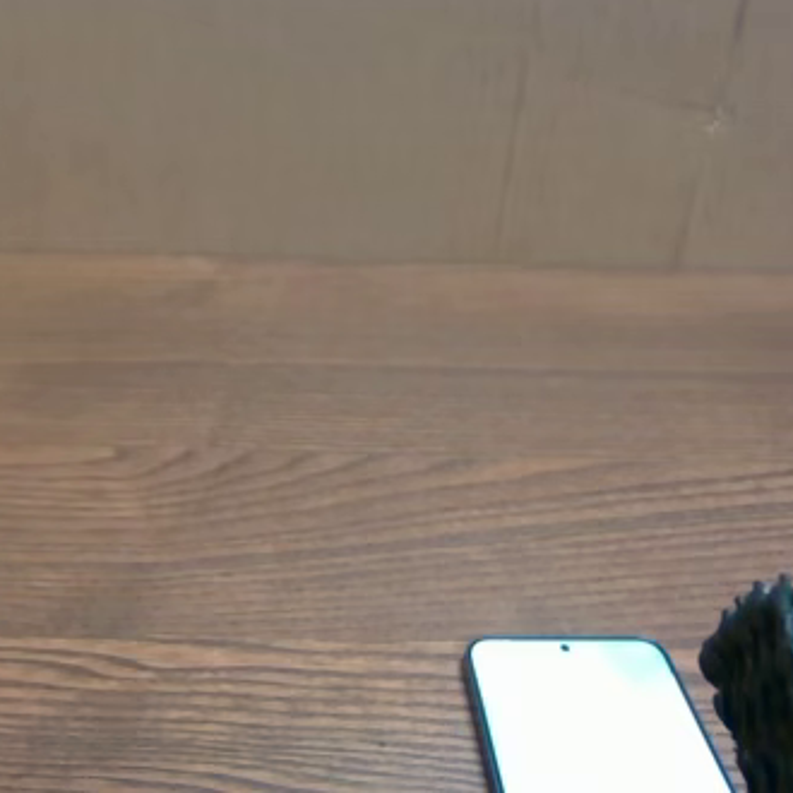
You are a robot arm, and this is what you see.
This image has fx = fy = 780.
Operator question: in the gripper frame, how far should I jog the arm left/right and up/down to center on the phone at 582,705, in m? right by 0.102 m, down by 0.155 m
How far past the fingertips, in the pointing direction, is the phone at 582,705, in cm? 12.1 cm
